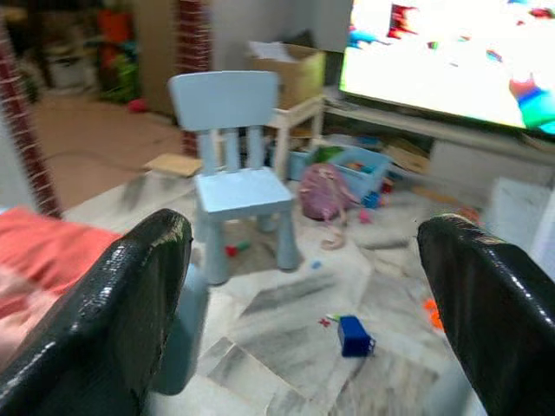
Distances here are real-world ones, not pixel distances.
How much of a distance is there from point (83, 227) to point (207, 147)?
950 millimetres

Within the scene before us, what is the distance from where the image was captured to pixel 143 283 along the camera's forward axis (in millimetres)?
69

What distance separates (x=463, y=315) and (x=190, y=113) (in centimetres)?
124.5

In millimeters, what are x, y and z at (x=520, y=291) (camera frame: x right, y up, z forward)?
(44, -16, 63)

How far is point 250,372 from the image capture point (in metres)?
0.969

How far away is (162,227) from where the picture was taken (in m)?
0.084

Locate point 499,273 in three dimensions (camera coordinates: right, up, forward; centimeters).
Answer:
(4.2, -1.3, 6.7)

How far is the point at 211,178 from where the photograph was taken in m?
1.304

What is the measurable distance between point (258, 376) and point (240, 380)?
50 millimetres

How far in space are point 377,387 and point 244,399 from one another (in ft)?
1.179

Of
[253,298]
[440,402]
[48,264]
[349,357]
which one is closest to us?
[48,264]

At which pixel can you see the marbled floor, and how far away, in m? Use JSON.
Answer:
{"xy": [286, 312], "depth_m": 1.154}

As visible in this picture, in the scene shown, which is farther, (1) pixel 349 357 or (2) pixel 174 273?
(1) pixel 349 357

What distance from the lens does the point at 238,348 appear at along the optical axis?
1025 mm

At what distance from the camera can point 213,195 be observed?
1192 mm

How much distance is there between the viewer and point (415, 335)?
1.104 m

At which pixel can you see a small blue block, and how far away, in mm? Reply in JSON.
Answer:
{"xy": [353, 335], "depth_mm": 1007}

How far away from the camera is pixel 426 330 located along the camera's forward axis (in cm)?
112.3

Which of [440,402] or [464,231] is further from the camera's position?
[440,402]
